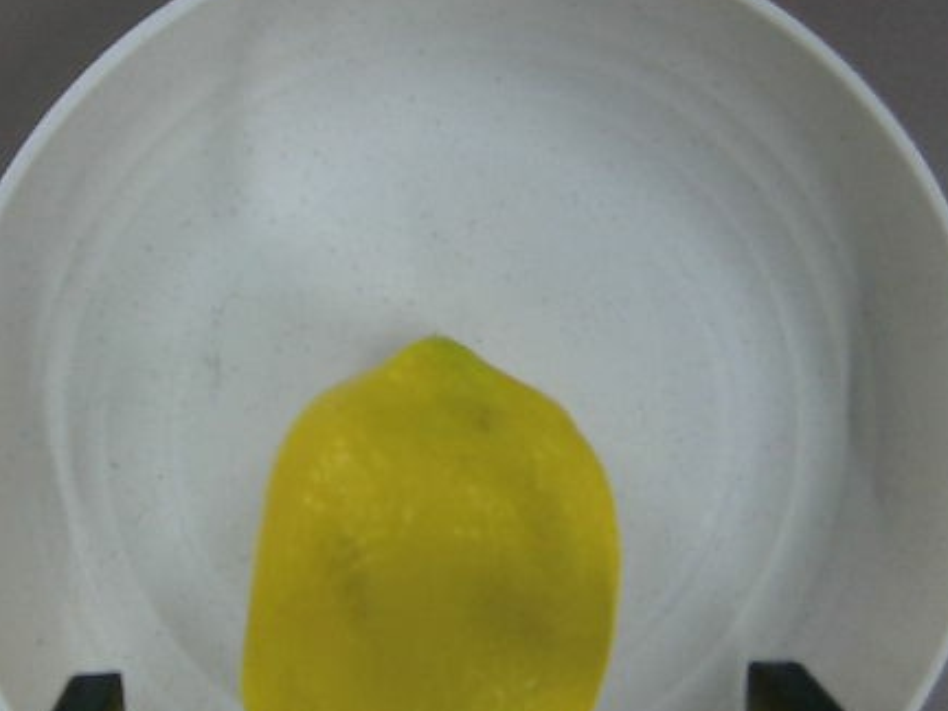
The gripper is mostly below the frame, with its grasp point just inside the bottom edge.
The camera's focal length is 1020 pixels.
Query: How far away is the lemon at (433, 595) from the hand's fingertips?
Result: 20 millimeters
